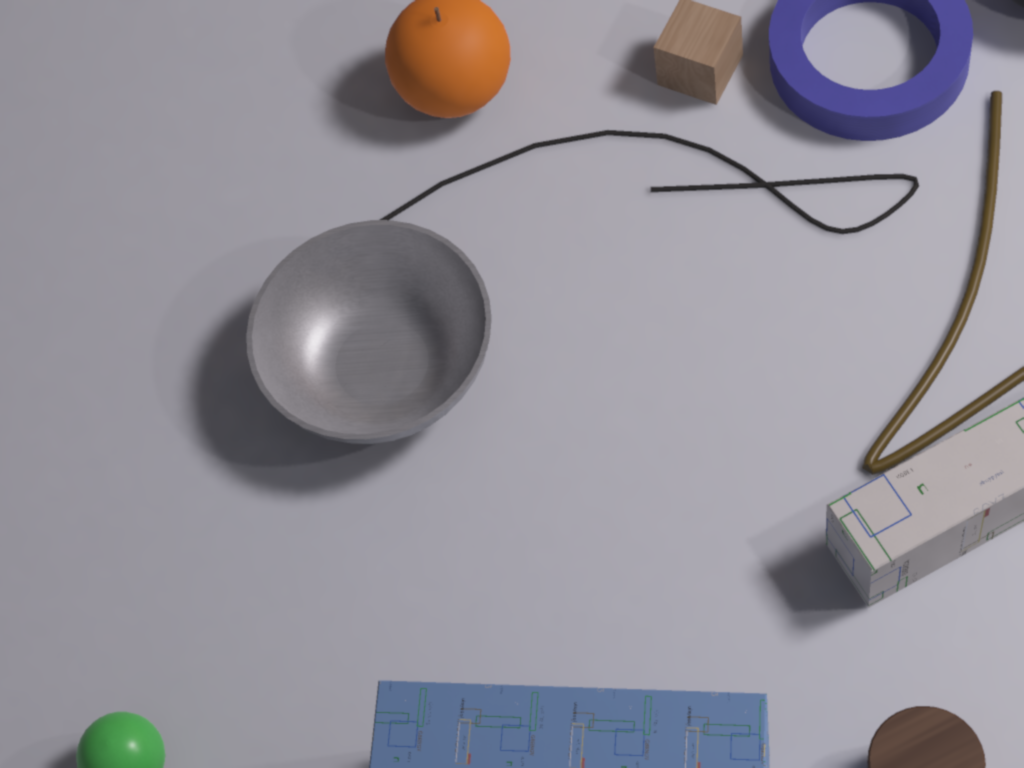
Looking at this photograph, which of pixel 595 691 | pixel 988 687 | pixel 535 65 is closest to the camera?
pixel 595 691

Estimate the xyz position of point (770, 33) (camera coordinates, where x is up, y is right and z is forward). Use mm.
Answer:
(194, 143, 1187)

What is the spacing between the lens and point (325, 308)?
3.793ft

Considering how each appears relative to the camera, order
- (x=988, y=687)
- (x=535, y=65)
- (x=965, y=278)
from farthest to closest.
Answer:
(x=535, y=65) > (x=965, y=278) > (x=988, y=687)

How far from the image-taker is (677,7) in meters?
1.187

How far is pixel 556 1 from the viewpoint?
4.080ft

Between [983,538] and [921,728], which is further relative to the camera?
[983,538]

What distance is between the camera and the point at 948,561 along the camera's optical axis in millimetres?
1057

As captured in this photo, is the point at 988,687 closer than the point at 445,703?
No

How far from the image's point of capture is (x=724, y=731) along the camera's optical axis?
93.6cm

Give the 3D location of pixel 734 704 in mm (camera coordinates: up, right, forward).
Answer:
(-141, 98, 941)

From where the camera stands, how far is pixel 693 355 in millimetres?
1130

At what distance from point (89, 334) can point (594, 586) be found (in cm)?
32.0

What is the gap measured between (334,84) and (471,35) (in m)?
0.108

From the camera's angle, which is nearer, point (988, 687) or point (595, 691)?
point (595, 691)

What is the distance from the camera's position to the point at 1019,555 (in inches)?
41.67

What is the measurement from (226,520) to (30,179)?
25.4 cm

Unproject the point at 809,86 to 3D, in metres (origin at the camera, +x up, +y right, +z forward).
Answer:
(0.162, 0.162, 1.168)

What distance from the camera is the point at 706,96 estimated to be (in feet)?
3.922

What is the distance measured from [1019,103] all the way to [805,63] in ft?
0.392

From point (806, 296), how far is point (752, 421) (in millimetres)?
79

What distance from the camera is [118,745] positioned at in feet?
3.363

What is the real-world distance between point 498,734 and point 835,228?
36.1 centimetres
